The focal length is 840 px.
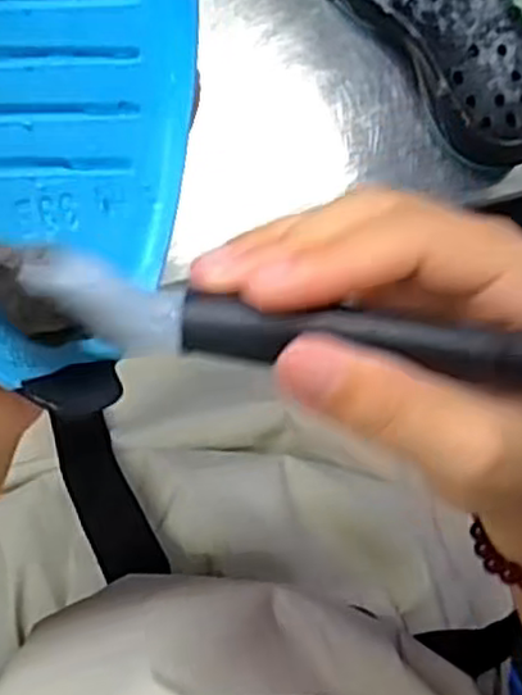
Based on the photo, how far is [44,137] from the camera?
216 mm

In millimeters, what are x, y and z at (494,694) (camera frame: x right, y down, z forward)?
(133, 197, 450)

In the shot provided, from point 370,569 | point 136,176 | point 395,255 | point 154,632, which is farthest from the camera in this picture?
point 370,569

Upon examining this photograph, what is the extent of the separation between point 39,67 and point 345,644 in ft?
0.84

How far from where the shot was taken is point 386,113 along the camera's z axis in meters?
0.55

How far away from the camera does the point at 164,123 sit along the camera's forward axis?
23.6cm

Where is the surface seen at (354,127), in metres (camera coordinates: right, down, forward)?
(0.059, -0.133, 0.551)

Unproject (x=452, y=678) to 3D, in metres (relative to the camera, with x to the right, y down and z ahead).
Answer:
(0.091, 0.158, 0.379)

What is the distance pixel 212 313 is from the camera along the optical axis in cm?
19.6

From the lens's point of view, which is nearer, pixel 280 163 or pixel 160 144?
pixel 160 144

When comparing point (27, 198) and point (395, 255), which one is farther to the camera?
point (27, 198)

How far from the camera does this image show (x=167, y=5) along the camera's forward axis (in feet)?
0.75

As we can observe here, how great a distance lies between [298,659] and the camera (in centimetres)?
33.4

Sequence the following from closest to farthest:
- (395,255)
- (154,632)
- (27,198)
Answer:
(395,255)
(27,198)
(154,632)

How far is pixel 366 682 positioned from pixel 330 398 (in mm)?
204

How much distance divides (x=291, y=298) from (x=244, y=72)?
39.1cm

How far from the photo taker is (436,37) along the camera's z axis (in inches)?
20.93

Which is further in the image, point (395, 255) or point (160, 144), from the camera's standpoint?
point (160, 144)

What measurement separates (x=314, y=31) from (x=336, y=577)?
326 millimetres

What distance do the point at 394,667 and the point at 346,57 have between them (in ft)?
1.20

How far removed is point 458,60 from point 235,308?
1.295 feet

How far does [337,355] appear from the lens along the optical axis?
189mm

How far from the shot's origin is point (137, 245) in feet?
0.78
